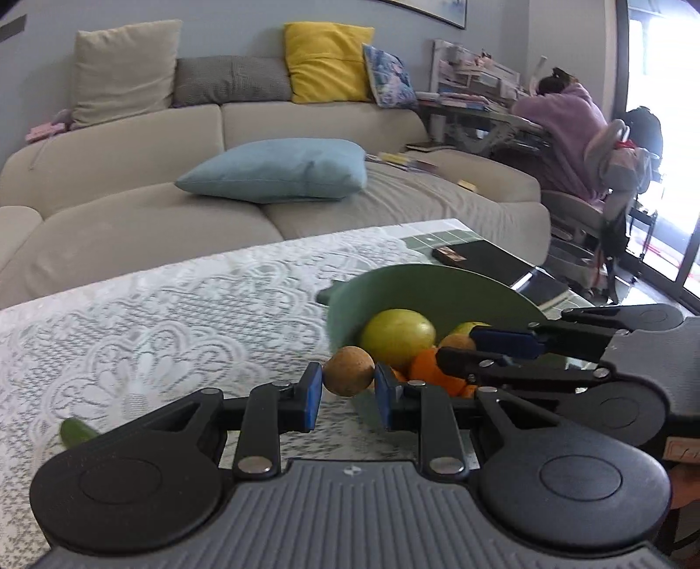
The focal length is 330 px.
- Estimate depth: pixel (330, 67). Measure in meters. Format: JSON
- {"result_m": 1.146}
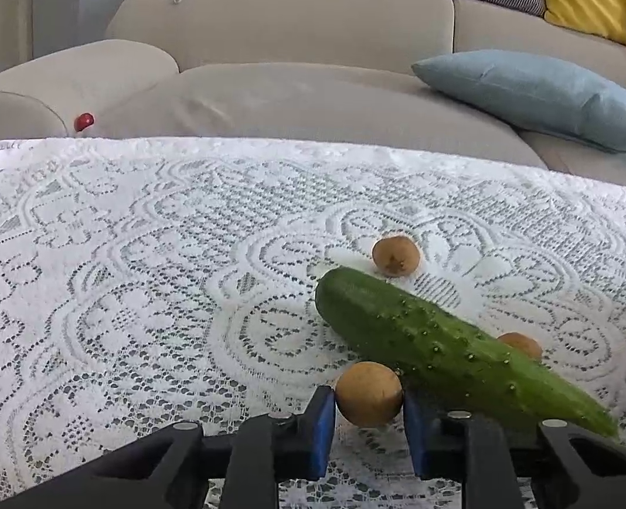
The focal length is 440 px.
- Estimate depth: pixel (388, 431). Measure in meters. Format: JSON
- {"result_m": 0.168}
